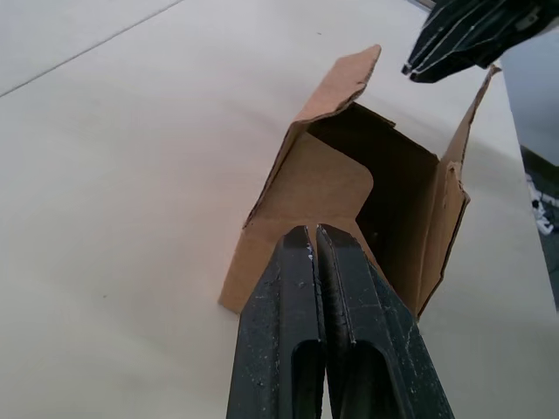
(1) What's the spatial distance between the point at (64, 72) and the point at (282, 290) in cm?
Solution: About 25.6 cm
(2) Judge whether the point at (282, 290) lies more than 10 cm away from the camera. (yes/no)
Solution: No
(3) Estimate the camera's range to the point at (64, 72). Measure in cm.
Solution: About 23.9 cm
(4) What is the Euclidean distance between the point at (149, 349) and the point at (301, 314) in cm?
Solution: About 11.2 cm
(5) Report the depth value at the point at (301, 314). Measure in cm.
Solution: About 6.1 cm
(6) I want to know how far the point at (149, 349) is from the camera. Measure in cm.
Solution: About 14.6 cm
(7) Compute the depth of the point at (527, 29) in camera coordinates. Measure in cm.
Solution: About 15.0 cm
